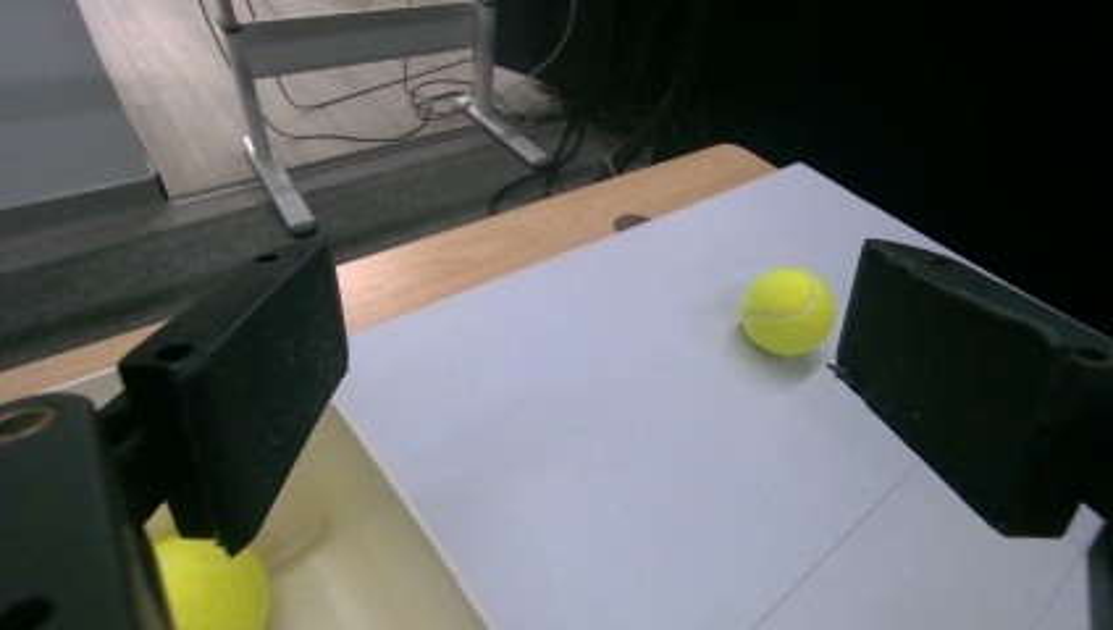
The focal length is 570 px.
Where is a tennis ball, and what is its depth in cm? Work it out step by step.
Pixel: (791, 297)
Opposite edges: (788, 269), (788, 355)
Size in the image = 355 - 269 = 86 px
Physical size ≈ 6.3 cm
Depth = focal length × physical size / size in the image = 570 × 6.3 / 86 = 41.8 cm
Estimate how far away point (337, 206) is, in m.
1.600
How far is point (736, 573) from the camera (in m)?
0.311
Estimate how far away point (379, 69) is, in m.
2.310
